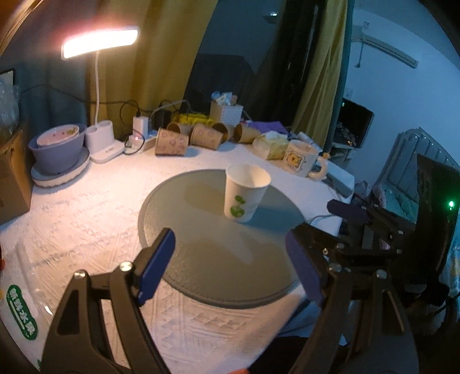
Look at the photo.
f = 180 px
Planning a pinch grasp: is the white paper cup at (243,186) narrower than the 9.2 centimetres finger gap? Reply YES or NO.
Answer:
YES
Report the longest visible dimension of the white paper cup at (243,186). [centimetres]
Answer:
9.8
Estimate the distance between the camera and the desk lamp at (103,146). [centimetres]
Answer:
36.7
